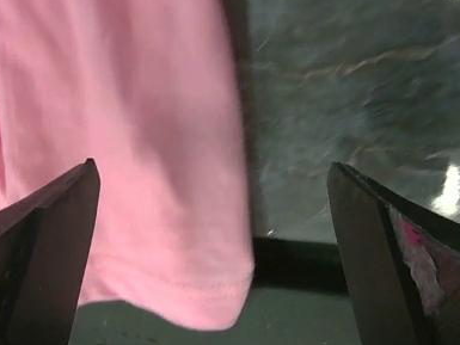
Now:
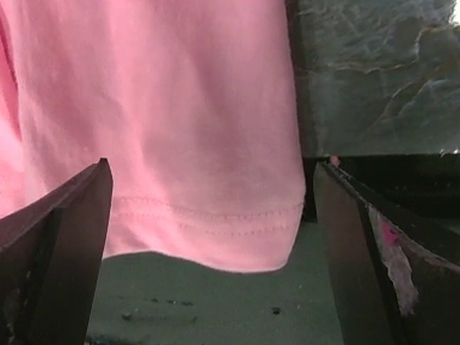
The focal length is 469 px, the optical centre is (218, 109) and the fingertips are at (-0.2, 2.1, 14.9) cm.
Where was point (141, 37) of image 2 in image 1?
[115, 131]
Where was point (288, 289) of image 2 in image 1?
[238, 339]
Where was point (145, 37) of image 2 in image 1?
[118, 131]
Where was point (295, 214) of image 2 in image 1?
[244, 285]
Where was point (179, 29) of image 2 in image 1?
[148, 128]
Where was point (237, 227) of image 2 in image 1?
[193, 294]
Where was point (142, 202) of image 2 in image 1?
[114, 260]
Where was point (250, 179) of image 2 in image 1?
[205, 256]
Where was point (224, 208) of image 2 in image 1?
[182, 277]
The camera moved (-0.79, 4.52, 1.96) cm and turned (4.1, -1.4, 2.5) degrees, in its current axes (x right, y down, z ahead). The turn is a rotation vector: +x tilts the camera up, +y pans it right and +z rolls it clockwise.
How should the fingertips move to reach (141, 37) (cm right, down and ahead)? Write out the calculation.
Match in image 1: (115, 131)
Lens distortion: small
Without the rotation = (115, 131) rotated by (-4.1, 1.4, -2.5) degrees = (128, 169)
Parallax in y = 169 - 37 = 132 px
Pixels from centre = 169 - 109 = 60 px
Depth = (focal length × move down - pixels from centre × move ahead) / parallax = (469 × 4.52 - 60 × 1.96) / 132 = (2119.88 - 117.6) / 132 = 2002.28 / 132 = 15.2 cm
Right of the camera = (x - centre x) × depth / focal length = (141 - 218) × 15.2 / 469 = -2.5 cm
Down from the camera = (y - centre y) × depth / focal length = (37 - 109) × 15.2 / 469 = -2.3 cm
From the fingertips = (right, down, depth) - fingertips = (-2.5, -2.3, 15.2) - (-0.2, 2.1, 14.9) = (-2.3, -4.4, 0.3) cm
Between the fingers? no
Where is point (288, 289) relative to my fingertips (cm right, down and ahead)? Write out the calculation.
Match in image 1: (238, 339)
Lens distortion: small
Without the rotation = (238, 339) rotated by (-4.1, 1.4, -2.5) degrees = (262, 381)
Parallax in y = 381 - 289 = 92 px
Pixels from centre = 381 - 109 = 272 px
Depth = (focal length × move down - pixels from centre × move ahead) / parallax = (469 × 4.52 - 272 × 1.96) / 92 = (2119.88 - 533.12) / 92 = 1586.76 / 92 = 17.2 cm
Right of the camera = (x - centre x) × depth / focal length = (288 - 218) × 17.2 / 469 = 2.6 cm
Down from the camera = (y - centre y) × depth / focal length = (289 - 109) × 17.2 / 469 = 6.6 cm
From the fingertips = (right, down, depth) - fingertips = (2.6, 6.6, 17.2) - (-0.2, 2.1, 14.9) = (2.8, 4.5, 2.3) cm
Between the fingers? no
